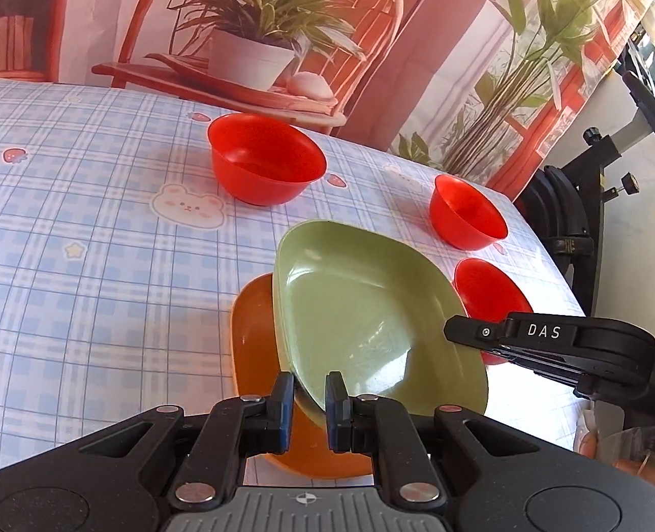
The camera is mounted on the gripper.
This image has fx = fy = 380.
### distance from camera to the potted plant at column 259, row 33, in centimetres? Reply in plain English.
The distance between the lens and the potted plant at column 259, row 33 is 47.8 centimetres.

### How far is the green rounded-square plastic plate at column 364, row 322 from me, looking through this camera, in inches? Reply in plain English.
The green rounded-square plastic plate at column 364, row 322 has a depth from the camera of 8.4 inches.

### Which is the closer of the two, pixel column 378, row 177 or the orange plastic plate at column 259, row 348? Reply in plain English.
Looking at pixel column 378, row 177 and the orange plastic plate at column 259, row 348, what sits nearer the lens is the orange plastic plate at column 259, row 348.

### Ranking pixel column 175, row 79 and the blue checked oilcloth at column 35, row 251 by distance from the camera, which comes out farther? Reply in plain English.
As for pixel column 175, row 79 and the blue checked oilcloth at column 35, row 251, the farther away is pixel column 175, row 79.

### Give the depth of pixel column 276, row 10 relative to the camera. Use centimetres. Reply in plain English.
Measured from the camera, pixel column 276, row 10 is 45.6 centimetres away.

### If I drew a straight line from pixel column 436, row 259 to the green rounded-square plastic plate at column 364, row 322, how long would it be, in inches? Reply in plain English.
The actual distance between pixel column 436, row 259 and the green rounded-square plastic plate at column 364, row 322 is close to 8.3 inches.

